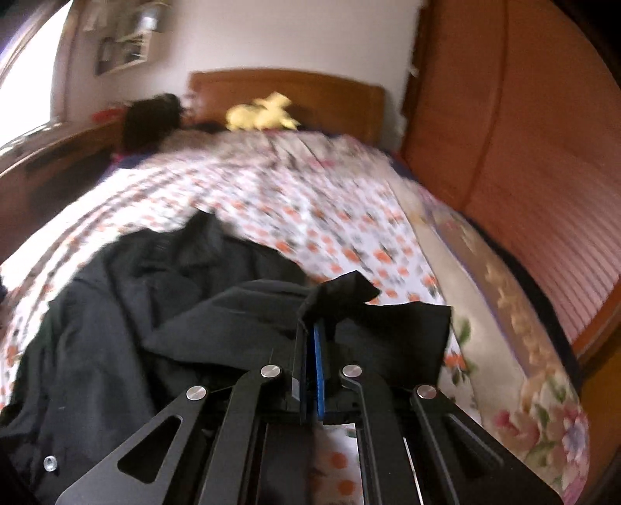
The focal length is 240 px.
Query: Say the depth of the surface at 381,92.
Result: The camera is 55.3 inches from the surface at 381,92.
Query: Need the camera-distance difference: the surface at 398,236 minus the surface at 328,454.
Result: 13.5 inches, approximately.
Query: Which is farther from the spot the photo was taken from, the surface at 460,385 or the surface at 259,261?
Result: The surface at 259,261 sits farther back.
Query: How far is the surface at 275,126 from me, looking through this camera?
Result: Roughly 51.8 inches.
Query: please estimate depth for the surface at 350,140
Result: Close to 54.3 inches.
Query: Could you work out the distance between the surface at 381,92 and the surface at 275,126?
Result: About 34.6 inches apart.
